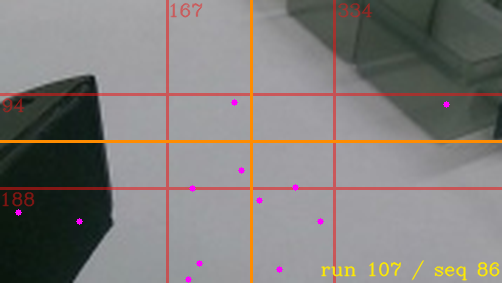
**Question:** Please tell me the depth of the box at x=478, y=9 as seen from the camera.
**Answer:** 0.265 m

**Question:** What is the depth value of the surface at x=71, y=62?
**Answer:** 0.276 m

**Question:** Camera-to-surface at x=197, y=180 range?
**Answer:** 0.224 m

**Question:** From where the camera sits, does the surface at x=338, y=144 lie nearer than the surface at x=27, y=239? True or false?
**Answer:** false

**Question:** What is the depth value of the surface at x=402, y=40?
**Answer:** 0.246 m

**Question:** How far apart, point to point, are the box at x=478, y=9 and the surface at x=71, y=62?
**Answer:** 0.183 m

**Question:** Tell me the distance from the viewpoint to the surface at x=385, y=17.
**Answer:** 0.251 m

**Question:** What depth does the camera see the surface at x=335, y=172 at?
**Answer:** 0.231 m

